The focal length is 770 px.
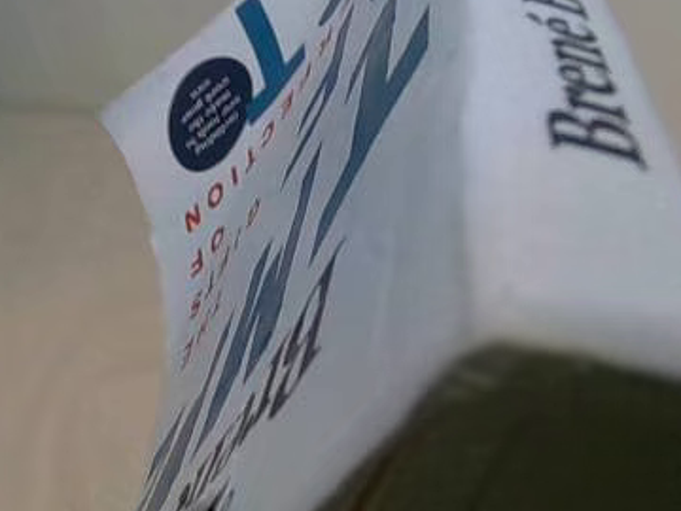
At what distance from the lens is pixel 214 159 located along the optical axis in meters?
0.230

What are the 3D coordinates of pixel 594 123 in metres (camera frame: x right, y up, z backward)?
(0.026, 0.013, -0.079)

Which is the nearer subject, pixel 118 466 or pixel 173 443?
pixel 173 443

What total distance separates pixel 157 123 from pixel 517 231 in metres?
0.202

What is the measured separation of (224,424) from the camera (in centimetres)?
13.1

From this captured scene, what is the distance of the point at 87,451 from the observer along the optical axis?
61.5 cm

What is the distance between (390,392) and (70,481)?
0.592 meters

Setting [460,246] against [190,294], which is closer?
[460,246]

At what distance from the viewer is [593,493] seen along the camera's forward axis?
62mm

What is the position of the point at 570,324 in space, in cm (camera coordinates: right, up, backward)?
(1.7, -0.5, -5.8)

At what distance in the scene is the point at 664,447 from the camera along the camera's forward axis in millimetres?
59

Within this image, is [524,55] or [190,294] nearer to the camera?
[524,55]

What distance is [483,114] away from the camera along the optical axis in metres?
0.075

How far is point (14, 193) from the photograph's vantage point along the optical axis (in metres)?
1.000

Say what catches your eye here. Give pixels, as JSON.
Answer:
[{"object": "book", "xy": [347, 165]}]

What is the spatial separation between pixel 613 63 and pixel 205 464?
89 mm

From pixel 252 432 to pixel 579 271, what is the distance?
0.062 m

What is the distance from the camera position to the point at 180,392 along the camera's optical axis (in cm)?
18.0
